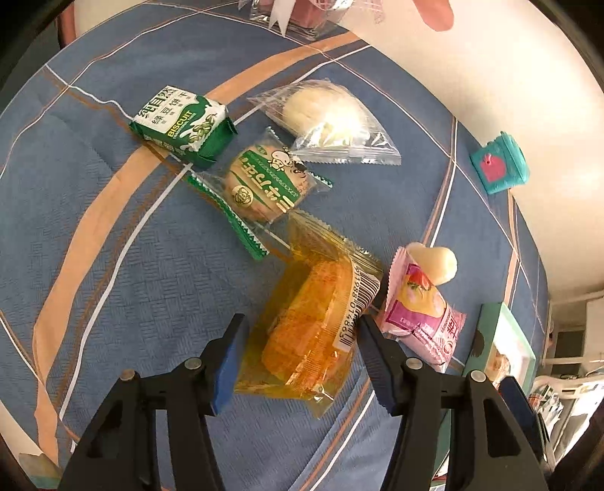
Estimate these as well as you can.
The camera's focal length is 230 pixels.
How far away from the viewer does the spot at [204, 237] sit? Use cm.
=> 13.2 centimeters.
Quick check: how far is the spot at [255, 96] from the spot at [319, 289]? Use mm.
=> 168 millimeters.
